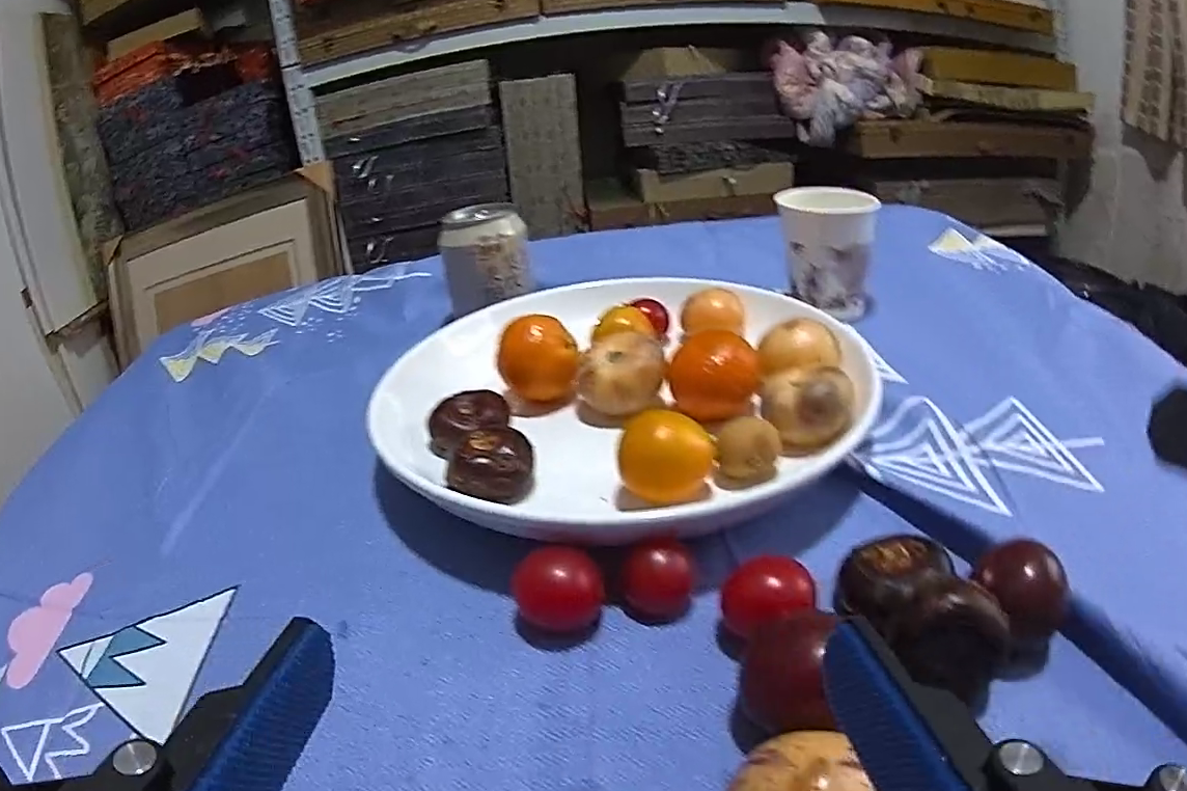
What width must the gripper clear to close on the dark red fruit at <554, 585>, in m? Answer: 0.032 m
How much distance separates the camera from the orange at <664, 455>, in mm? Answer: 244 mm
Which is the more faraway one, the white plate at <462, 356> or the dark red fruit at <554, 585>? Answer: the white plate
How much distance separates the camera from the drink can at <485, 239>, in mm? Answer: 422 mm
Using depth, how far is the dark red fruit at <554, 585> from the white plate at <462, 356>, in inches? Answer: 8.1 in
